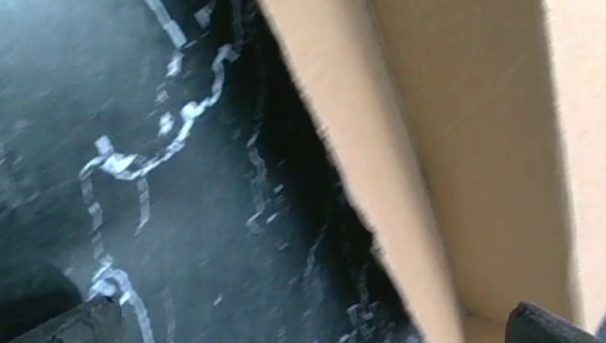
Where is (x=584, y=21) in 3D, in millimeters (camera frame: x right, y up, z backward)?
(81, 43, -186)

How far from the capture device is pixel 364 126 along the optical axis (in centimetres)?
20.7

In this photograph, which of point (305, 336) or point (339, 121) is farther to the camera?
point (305, 336)

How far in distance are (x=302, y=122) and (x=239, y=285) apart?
0.053 metres

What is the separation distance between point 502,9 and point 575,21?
0.024 m

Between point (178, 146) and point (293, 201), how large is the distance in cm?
4.8

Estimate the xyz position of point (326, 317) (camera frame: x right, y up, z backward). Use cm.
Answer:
(0.8, -5.2, -22.4)

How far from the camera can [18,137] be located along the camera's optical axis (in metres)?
0.136

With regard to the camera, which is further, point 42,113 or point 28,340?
point 42,113

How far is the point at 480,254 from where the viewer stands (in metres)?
0.254

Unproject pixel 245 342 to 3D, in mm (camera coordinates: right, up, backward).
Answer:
(-18, -53, -196)

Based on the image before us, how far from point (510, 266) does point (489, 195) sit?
3.7 cm

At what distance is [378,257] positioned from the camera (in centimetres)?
24.2

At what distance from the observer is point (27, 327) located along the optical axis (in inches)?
5.65

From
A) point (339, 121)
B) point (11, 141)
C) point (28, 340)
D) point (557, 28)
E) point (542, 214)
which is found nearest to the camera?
point (28, 340)

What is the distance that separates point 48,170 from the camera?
142 millimetres

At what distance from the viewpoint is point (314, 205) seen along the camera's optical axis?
20.9cm

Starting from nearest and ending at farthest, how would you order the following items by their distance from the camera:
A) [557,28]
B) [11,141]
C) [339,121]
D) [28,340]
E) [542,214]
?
[28,340] < [11,141] < [557,28] < [339,121] < [542,214]

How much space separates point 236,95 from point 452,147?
0.085 meters

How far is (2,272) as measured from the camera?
138 mm

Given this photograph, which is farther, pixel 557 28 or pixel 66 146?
pixel 557 28

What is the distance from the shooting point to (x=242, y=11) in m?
0.175
